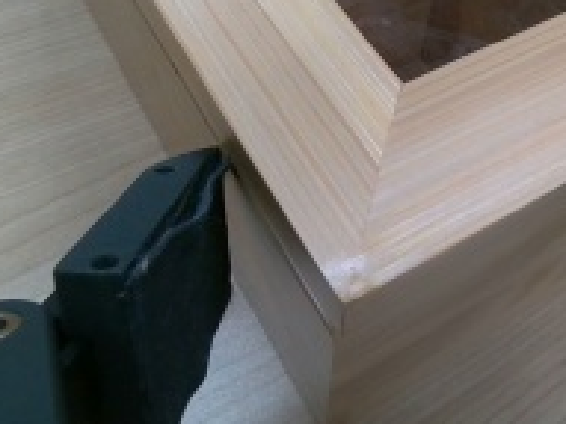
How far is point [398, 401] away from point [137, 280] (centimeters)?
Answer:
around 10.2 centimeters
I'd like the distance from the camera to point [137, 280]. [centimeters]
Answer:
around 6.8 centimeters
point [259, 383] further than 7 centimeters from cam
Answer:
yes
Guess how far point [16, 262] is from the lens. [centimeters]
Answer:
around 17.5 centimeters
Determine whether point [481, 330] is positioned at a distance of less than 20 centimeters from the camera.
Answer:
yes
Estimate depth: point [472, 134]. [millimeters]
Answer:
around 77 millimeters
